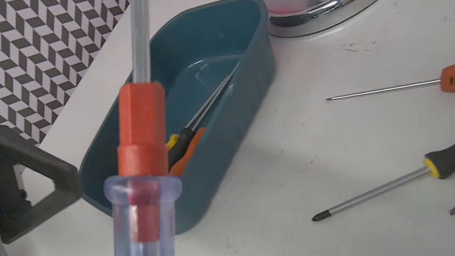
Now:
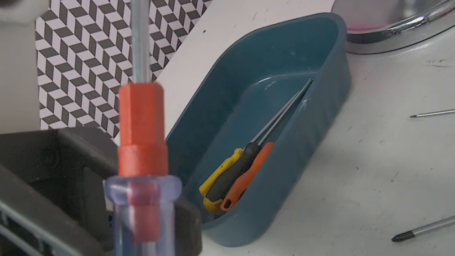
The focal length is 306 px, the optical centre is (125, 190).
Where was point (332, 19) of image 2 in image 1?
[254, 1]
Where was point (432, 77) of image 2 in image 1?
[344, 60]
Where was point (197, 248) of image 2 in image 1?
moved
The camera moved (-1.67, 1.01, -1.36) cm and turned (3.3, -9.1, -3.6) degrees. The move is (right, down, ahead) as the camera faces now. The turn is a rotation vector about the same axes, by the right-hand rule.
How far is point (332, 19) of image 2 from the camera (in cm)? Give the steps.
Match in image 1: (254, 1)
Lens distortion: small, but non-square pixels can throw off triangulation
Depth ≈ 27.9 cm
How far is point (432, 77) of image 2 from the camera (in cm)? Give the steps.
Match in image 1: (344, 60)
Lens distortion: small, but non-square pixels can throw off triangulation
Depth ≈ 25.5 cm
